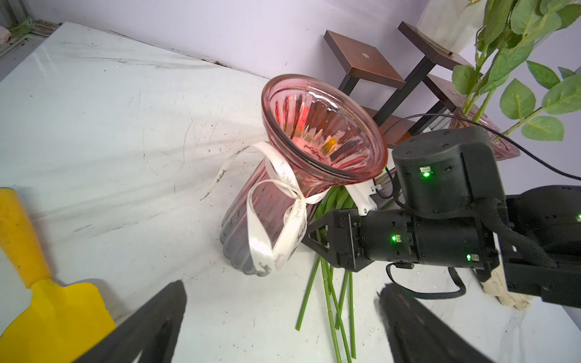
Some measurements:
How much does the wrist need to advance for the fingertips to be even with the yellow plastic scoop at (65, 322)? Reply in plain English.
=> The gripper's remaining advance to be level with the yellow plastic scoop at (65, 322) is 4.8 cm.
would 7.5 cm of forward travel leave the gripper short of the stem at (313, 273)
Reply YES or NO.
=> YES
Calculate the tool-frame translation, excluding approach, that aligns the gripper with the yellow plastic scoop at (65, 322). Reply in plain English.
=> The alignment correction needed for the yellow plastic scoop at (65, 322) in the gripper frame is 20.1 cm left and 10.5 cm down.
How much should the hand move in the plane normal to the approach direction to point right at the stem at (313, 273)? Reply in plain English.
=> The sideways and vertical offset from the gripper's axis to the stem at (313, 273) is 4.2 cm right and 16.8 cm down.
